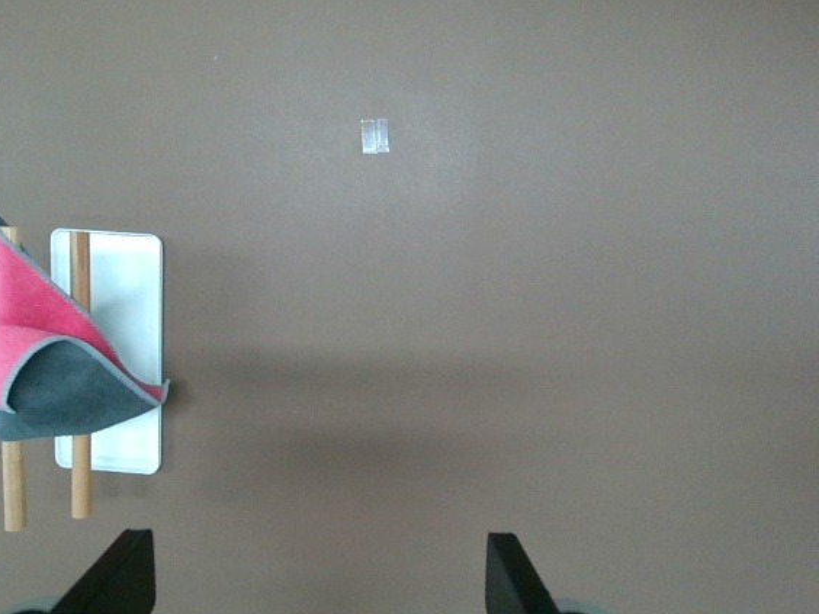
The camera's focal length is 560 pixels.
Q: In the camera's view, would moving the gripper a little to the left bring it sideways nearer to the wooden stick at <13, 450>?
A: Yes
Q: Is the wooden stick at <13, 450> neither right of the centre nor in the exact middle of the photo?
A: Yes
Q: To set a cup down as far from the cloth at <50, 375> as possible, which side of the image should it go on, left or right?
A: Right
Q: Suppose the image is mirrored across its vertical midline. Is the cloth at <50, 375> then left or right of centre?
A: Right
